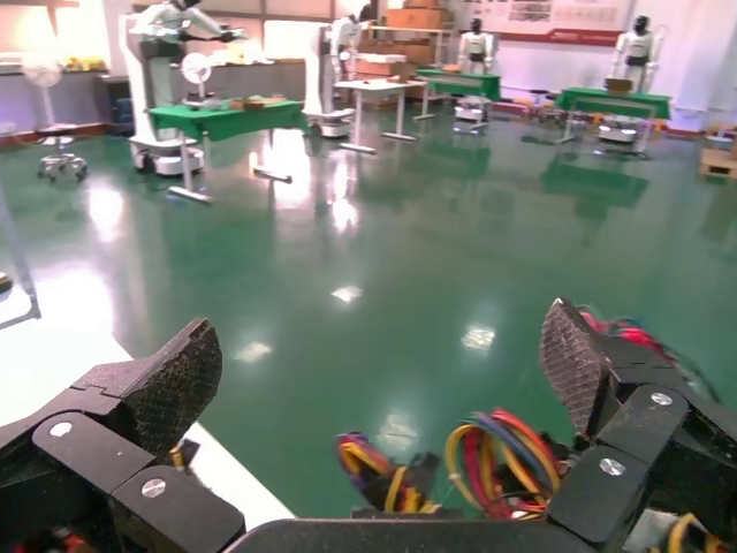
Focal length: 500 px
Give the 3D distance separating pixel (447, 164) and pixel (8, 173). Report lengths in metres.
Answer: Roughly 3.95 m
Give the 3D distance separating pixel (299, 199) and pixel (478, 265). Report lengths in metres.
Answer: Roughly 1.57 m
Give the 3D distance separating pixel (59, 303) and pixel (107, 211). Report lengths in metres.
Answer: Roughly 1.28 m
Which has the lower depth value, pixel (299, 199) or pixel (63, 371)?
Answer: Pixel (63, 371)
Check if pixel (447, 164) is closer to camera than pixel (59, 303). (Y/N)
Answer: N
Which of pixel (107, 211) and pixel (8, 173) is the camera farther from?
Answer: Pixel (8, 173)
